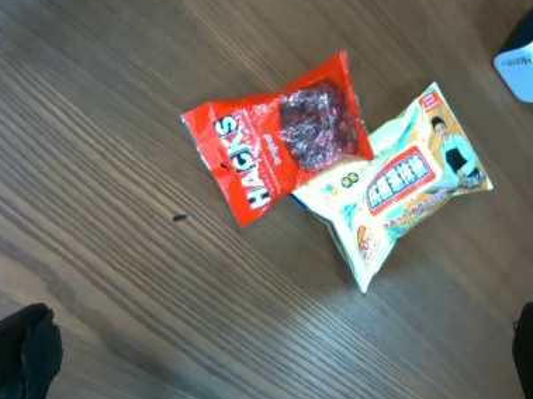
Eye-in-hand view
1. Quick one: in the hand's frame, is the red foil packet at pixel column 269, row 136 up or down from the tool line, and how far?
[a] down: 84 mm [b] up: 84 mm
[a] down: 84 mm
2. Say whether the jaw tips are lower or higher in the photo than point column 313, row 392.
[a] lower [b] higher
[b] higher
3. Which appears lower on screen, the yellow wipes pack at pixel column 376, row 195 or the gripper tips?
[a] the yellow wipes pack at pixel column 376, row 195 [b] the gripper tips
[b] the gripper tips
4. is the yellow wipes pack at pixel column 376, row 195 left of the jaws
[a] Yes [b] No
[b] No
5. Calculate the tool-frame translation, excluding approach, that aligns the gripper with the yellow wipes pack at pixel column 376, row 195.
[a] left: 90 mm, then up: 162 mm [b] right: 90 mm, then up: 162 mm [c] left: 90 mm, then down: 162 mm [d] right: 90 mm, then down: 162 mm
[d] right: 90 mm, then down: 162 mm
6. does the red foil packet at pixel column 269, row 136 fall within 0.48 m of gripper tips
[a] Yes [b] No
[a] Yes
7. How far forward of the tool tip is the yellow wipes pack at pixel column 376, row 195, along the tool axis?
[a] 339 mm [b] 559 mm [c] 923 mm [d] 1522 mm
[a] 339 mm
